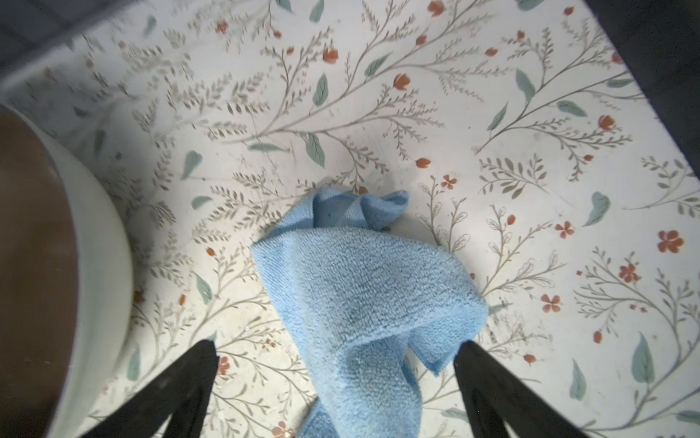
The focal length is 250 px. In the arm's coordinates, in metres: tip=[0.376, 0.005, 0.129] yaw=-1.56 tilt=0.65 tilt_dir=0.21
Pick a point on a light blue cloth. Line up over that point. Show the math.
Light blue cloth: at (368, 292)
Going straight down, the gripper lands at: (353, 323)
Error right in the picture ≈ 0.008 m
Error up in the picture ≈ 0.016 m
Picture right, in the arm's axes = (cos(yaw), sin(yaw)) = (cos(-1.56), sin(-1.56)) = (0.011, -1.000)
Picture up, in the arm's axes = (-sin(yaw), cos(yaw)) = (1.000, 0.011)
Move = error right × picture right + error up × picture up = 0.008 × (0.011, -1.000) + 0.016 × (1.000, 0.011) = (0.016, -0.008) m
New position = tip + move = (0.376, 0.005) + (0.016, -0.008) = (0.392, -0.003) m
Distance to move = √(0.016² + (-0.008)²) = 0.018 m
Lined up before the move (within 0.02 m)? 0.018 < 0.02, so yes
